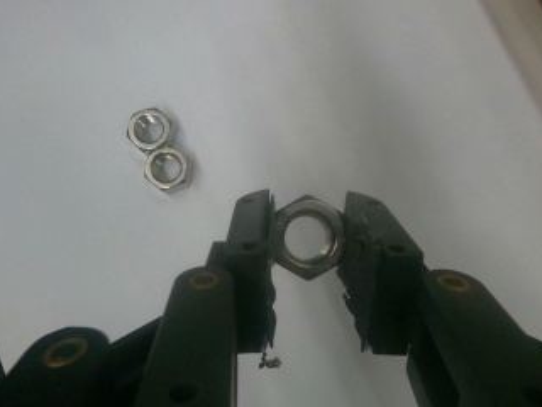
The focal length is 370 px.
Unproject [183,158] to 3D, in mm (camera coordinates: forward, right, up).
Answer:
(182, -43, 22)

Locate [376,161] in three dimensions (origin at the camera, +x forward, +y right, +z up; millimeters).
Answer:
(194, 56, 22)

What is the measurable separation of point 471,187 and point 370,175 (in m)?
0.054

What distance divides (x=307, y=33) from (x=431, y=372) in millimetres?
183

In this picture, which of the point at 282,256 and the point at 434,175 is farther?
the point at 434,175

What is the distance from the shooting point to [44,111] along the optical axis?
0.632 ft

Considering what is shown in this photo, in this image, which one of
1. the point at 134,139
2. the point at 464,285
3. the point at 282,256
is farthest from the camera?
the point at 134,139

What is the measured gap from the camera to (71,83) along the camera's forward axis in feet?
0.639

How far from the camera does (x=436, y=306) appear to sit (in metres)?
0.066

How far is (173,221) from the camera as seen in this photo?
0.616 ft

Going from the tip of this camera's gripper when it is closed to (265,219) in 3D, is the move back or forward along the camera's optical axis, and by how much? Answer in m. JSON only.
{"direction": "back", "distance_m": 0.021}

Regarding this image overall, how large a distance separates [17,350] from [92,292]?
0.045m

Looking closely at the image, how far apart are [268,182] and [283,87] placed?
0.052m

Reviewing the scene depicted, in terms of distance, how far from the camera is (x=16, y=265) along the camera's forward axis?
0.183 meters

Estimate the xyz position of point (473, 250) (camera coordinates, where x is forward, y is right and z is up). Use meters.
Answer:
(0.190, 0.105, -0.024)

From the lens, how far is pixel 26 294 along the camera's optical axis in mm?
182

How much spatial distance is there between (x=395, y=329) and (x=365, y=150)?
5.16 inches

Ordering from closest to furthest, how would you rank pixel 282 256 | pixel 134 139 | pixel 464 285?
pixel 464 285, pixel 282 256, pixel 134 139

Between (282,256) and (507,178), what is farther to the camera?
(507,178)

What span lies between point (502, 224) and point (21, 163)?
0.253m

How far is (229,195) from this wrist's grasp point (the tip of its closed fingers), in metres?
0.084

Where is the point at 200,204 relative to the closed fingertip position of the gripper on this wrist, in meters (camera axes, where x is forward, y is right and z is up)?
(0.077, -0.045, 0.006)

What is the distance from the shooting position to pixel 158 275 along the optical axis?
0.185 metres

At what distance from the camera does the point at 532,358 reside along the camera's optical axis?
0.054 meters

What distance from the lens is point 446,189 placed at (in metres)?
0.194

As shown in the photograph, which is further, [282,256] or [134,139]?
[134,139]

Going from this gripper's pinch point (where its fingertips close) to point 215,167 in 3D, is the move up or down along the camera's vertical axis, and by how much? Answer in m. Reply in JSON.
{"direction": "up", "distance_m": 0.025}
